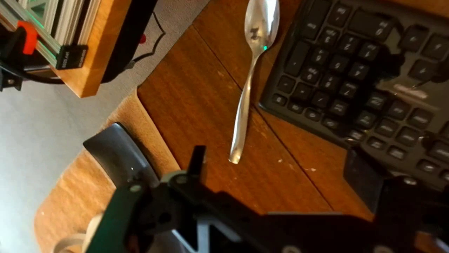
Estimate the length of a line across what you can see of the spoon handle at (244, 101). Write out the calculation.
Real size ~ 13.5 cm
Opposite edges: (234, 163), (251, 61)
Size in pixels = sqrt((251 - 234)**2 + (163 - 61)**2) = 103 px
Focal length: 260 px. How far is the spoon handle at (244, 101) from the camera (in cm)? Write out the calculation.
Depth = focal length * real size / size in pixels = 260 * 13.5 / 103 = 34.1 cm
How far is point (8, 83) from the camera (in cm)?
37.3
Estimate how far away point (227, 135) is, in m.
0.34
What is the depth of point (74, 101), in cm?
173.8
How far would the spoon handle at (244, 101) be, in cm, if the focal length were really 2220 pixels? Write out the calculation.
Depth = focal length * real size / size in pixels = 2220 * 13.5 / 103 = 291.0 cm
